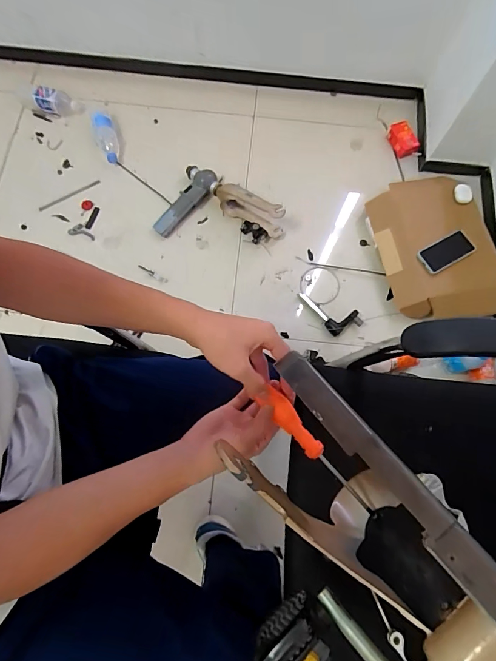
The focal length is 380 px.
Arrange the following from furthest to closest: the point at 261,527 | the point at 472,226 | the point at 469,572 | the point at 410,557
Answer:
the point at 472,226 > the point at 261,527 > the point at 410,557 > the point at 469,572

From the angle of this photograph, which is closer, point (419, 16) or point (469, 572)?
point (469, 572)

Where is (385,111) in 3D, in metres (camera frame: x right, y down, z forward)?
(0.496, -0.789, 1.358)

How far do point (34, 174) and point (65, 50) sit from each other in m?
0.45

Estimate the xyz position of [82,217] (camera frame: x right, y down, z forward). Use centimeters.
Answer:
(-51.8, -35.4, 117.9)

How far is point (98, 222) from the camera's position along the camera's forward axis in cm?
117.5

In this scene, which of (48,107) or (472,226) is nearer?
(472,226)

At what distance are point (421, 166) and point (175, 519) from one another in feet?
4.28

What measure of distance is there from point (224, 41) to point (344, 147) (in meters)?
0.54

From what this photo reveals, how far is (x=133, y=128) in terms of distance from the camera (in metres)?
1.30

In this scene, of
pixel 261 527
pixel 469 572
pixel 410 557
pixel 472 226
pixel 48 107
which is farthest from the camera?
pixel 48 107

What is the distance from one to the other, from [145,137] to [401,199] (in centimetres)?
87.8

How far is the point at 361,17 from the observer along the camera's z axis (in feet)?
3.92

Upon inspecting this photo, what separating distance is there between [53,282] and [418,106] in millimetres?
1427

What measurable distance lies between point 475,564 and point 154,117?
1.46 meters

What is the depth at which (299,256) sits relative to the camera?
3.864ft

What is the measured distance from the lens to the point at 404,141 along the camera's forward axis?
1.26 metres

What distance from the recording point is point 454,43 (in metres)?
1.21

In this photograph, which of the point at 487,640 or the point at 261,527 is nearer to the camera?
the point at 487,640

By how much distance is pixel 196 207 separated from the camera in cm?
117.6

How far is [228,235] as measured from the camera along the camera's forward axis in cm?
117.8

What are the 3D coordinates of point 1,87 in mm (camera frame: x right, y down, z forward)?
(-829, -816, 1265)

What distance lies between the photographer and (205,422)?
48.1 cm
